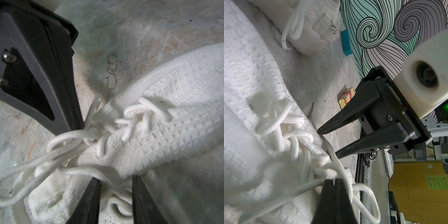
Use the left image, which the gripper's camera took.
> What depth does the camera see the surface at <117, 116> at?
Maybe 11.4 centimetres.
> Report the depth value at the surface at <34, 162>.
Close to 9.4 centimetres.
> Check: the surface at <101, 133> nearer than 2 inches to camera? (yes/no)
No.
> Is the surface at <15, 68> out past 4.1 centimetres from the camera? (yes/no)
Yes.
